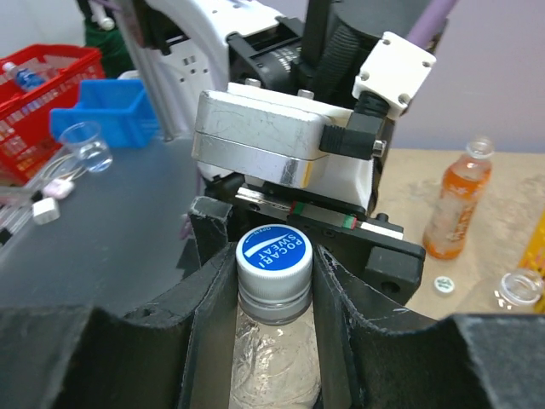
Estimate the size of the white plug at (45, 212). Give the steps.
Actual size ≈ 5.2 cm
Endpoints: (41, 199), (49, 222)
Size in the image = √((49 − 41)² + (222 − 199)²) = 24 px
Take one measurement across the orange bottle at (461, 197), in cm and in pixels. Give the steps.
Actual size ≈ 4.7 cm
Endpoints: (442, 190), (476, 203)
Size in the image = √((476 − 442)² + (203 − 190)²) = 36 px
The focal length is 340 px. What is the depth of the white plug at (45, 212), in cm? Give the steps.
Distance = focal length × actual size ÷ size in the image = 340 × 5.2 ÷ 24 = 73.7 cm
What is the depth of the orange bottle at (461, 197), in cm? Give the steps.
Distance = focal length × actual size ÷ size in the image = 340 × 4.7 ÷ 36 = 44.4 cm
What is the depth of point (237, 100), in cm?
10.2
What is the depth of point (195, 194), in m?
0.71
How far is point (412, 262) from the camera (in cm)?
13.2
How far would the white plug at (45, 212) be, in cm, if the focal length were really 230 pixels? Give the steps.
Distance = focal length × actual size ÷ size in the image = 230 × 5.2 ÷ 24 = 49.8 cm
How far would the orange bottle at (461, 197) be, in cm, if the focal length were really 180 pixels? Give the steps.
Distance = focal length × actual size ÷ size in the image = 180 × 4.7 ÷ 36 = 23.5 cm
